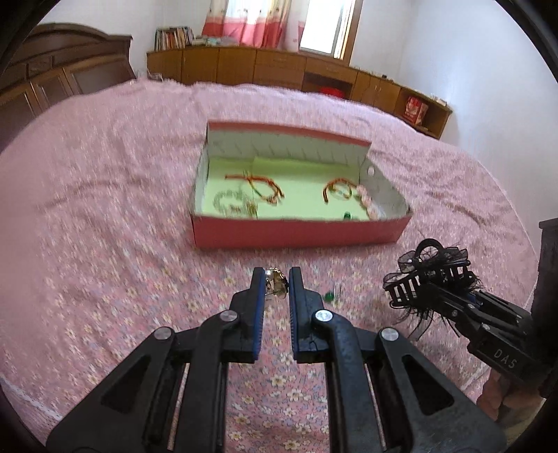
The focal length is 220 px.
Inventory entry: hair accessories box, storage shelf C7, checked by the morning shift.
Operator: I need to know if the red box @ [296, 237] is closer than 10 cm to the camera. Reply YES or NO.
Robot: NO
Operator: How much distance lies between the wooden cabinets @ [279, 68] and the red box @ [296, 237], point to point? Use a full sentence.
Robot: distance from the wooden cabinets @ [279, 68] to the red box @ [296, 237] is roughly 218.8 cm
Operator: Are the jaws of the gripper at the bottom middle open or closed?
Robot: They are nearly closed, with only a narrow gap between the tips.
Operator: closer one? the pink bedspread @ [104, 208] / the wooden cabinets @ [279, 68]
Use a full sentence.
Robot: Between the pink bedspread @ [104, 208] and the wooden cabinets @ [279, 68], the lens is nearest to the pink bedspread.
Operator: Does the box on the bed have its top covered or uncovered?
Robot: Its top is uncovered, so the inside can be seen.
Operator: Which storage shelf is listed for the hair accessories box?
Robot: Shelf C7
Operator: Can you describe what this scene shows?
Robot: A bed with a pink floral cover has a red box with a pale interior on it, holding a few small items. Black gripper jaws reach in from the bottom, and another black gripper is at the right. Wooden furniture and a bright window are in the background.
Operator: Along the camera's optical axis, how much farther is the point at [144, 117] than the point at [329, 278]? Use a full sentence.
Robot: The additional distance from the camera to the point at [144, 117], beyond the point at [329, 278], is 21.7 cm.
